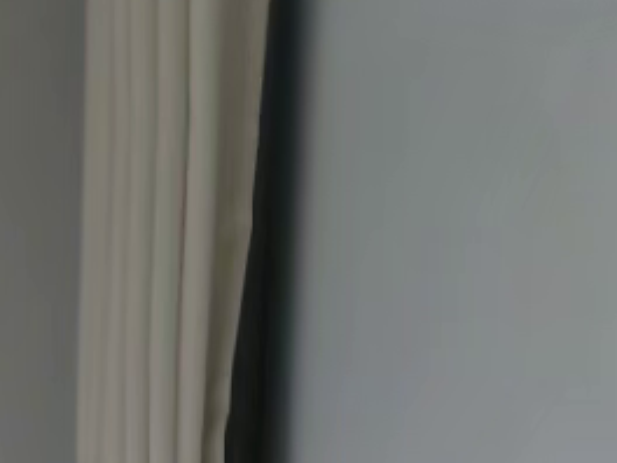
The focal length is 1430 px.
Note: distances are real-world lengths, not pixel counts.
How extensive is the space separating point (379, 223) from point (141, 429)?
311 mm

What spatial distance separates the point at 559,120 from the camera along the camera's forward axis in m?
0.643

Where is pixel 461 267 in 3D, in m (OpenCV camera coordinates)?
(0.080, 0.019, 0.746)

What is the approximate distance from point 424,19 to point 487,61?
0.308 feet

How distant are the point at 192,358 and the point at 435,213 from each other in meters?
0.335

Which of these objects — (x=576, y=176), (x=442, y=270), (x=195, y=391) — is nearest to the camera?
(x=576, y=176)

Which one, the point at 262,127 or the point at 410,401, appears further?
the point at 262,127

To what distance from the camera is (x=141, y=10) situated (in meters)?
1.107

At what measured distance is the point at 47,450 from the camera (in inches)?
49.23

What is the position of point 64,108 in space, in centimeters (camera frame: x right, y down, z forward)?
(-21.2, -10.7, 127.3)

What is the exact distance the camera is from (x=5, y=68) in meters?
1.262

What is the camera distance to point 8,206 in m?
1.256

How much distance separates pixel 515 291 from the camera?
682 mm

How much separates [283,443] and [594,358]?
0.477 m

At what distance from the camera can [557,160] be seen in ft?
2.115

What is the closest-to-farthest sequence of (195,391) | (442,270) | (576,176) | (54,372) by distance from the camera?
(576,176) < (442,270) < (195,391) < (54,372)

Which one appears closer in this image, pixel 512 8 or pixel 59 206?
pixel 512 8

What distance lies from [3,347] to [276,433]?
299 mm

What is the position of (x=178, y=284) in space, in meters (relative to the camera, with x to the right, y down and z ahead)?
(-0.096, 0.039, 1.079)

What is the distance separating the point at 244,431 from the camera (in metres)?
1.073

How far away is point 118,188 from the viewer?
3.707 feet

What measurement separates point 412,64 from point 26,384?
571mm

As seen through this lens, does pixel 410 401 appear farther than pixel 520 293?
Yes
